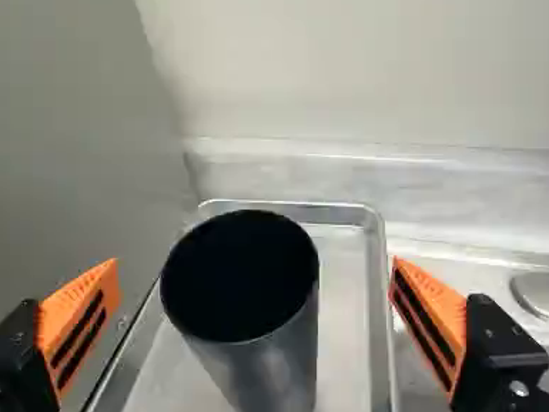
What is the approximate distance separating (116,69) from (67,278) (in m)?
0.167

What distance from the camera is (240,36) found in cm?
34.8

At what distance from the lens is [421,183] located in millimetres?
387

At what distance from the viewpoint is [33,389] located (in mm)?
109

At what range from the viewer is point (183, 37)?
14.22 inches

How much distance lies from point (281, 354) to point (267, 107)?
292mm

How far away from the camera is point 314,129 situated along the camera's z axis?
40.1 cm

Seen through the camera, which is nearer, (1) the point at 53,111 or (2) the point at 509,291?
(1) the point at 53,111

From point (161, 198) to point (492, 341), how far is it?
309 millimetres

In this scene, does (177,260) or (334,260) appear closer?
(177,260)

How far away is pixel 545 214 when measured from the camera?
377 millimetres

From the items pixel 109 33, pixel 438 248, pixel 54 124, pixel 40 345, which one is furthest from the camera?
pixel 438 248

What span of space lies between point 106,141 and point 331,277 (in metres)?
0.261

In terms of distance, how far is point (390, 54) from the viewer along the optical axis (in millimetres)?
330

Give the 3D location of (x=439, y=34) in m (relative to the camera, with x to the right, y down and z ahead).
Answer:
(0.149, -0.155, 0.310)

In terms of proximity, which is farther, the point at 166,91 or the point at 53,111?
the point at 166,91

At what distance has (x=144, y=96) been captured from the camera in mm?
303

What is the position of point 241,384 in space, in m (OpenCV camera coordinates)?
(-0.018, 0.097, 0.189)

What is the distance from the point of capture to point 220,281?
0.773 ft

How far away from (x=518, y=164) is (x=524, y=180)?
0.058ft

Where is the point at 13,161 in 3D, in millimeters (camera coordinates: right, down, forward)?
(-155, -26, 190)

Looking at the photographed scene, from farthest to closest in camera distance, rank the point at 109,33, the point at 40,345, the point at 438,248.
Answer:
the point at 438,248 > the point at 109,33 > the point at 40,345

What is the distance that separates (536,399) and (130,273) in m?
0.295
